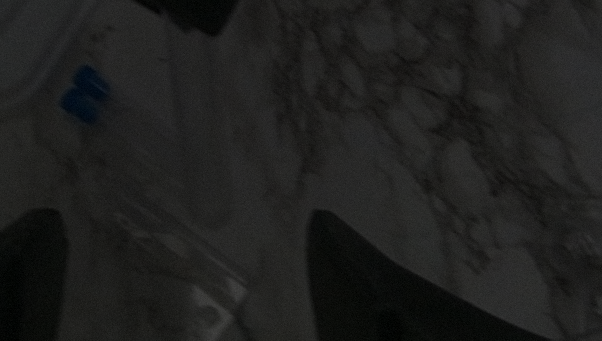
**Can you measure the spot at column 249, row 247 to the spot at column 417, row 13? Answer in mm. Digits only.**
169

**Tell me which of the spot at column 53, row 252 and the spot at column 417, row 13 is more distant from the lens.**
spot at column 417, row 13

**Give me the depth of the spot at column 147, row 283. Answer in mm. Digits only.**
299

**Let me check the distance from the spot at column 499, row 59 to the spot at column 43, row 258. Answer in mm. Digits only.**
310

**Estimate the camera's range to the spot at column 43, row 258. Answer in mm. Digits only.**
123

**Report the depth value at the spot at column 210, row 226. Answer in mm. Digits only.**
314

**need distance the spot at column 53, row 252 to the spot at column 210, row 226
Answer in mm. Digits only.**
183

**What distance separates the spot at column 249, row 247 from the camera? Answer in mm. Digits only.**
313

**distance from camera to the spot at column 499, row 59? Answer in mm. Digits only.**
380

